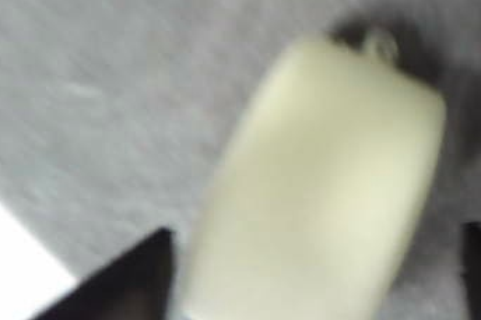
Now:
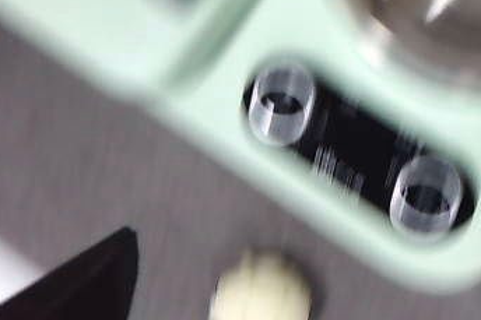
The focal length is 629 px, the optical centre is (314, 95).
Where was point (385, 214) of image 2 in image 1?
out of view
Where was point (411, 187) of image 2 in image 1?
out of view
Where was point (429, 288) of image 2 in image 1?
out of view
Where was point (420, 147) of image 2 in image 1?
out of view
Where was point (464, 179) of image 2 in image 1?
out of view
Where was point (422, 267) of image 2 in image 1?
out of view
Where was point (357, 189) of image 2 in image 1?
out of view
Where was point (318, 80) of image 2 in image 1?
out of view
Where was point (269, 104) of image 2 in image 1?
out of view
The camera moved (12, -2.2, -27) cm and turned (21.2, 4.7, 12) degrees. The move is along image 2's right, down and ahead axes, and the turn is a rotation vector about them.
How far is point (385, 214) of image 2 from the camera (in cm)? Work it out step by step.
Same point in image 1: out of view, so can't triangulate
Estimated depth ~ 31.9 cm
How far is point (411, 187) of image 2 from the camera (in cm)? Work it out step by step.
Same point in image 1: out of view, so can't triangulate
Estimated depth ~ 31.7 cm
